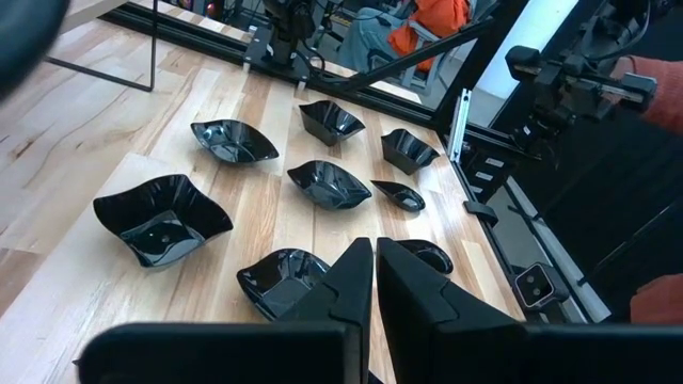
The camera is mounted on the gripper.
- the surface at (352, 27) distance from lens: 225.5 centimeters
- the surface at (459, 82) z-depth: 69.4 centimeters
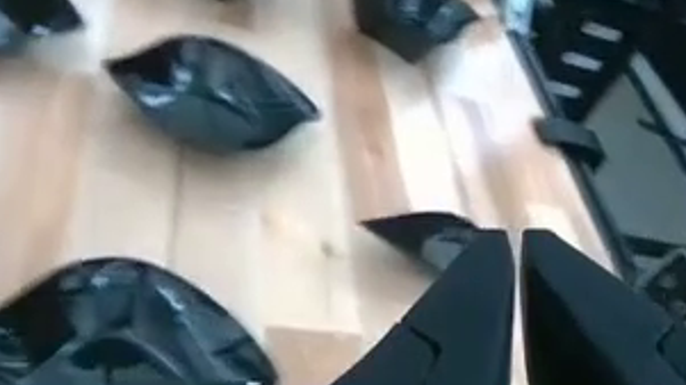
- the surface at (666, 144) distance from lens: 243.5 centimeters
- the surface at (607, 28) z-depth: 77.5 centimeters
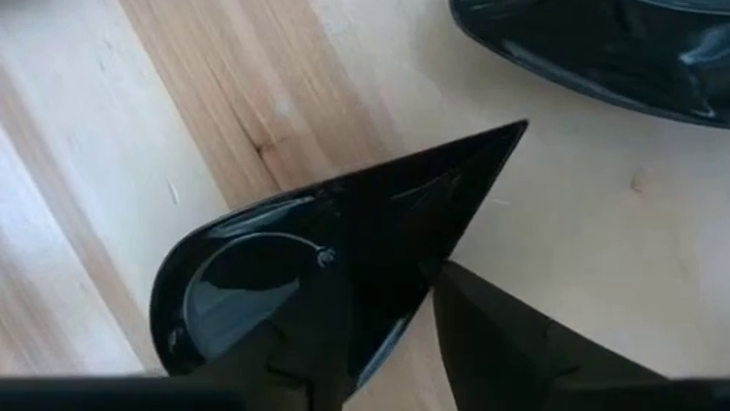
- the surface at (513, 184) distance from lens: 10.6 centimeters
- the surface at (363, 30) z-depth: 10.1 centimeters
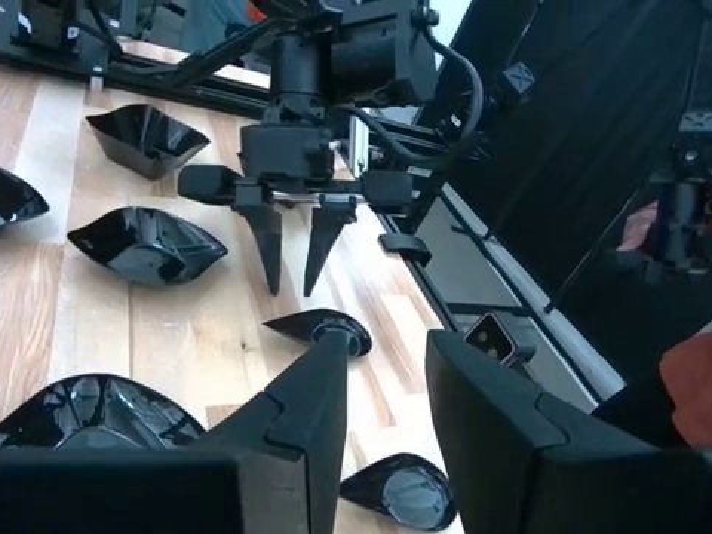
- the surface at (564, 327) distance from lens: 215.1 centimeters
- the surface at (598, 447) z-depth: 5.8 centimeters
